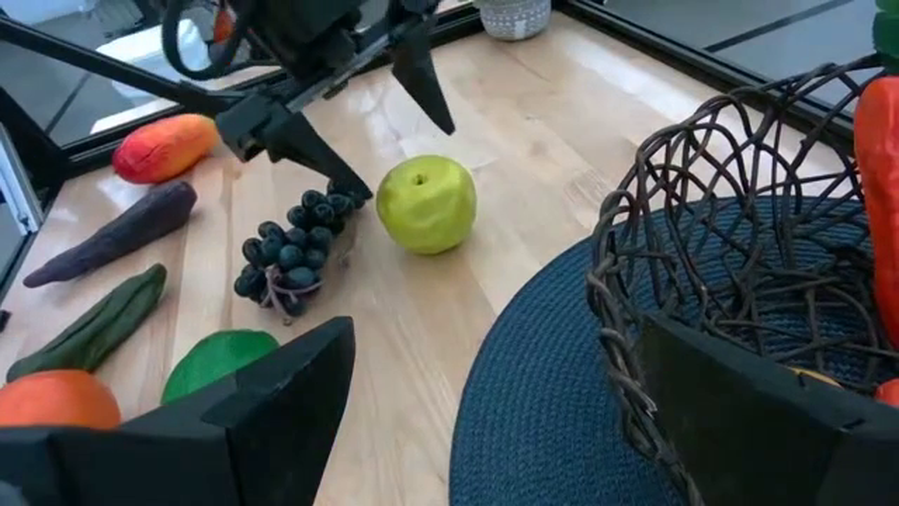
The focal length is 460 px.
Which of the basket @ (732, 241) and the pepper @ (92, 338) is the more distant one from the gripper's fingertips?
the pepper
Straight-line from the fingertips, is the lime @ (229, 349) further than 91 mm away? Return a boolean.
true
